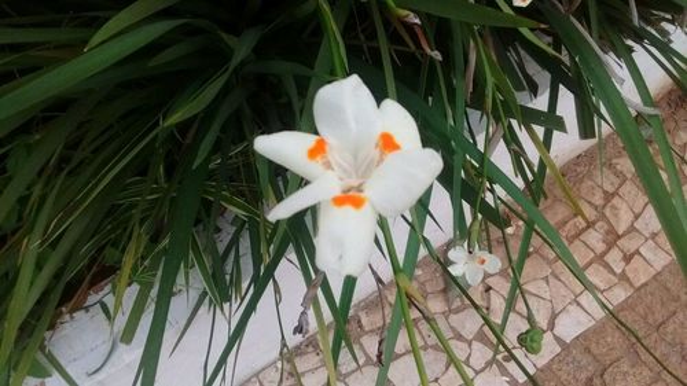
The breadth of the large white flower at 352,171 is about 7 cm.
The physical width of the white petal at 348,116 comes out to 2 cm.
